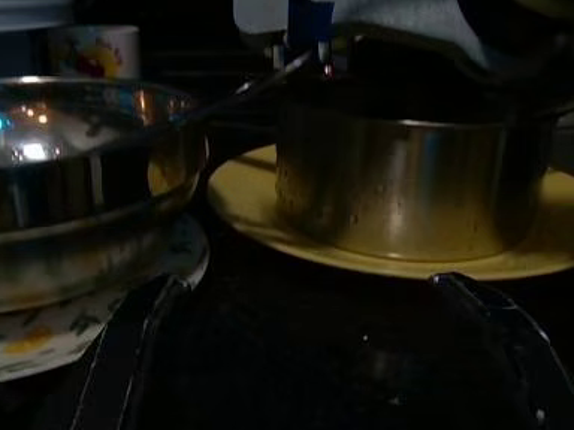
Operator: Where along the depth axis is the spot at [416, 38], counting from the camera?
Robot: 24.1 centimeters
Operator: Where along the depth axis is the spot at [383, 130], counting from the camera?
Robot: 26.9 centimeters
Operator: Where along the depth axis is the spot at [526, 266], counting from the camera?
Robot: 27.1 centimeters
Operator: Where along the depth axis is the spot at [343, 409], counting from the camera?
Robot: 19.0 centimeters
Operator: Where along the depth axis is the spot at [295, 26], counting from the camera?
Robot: 23.2 centimeters
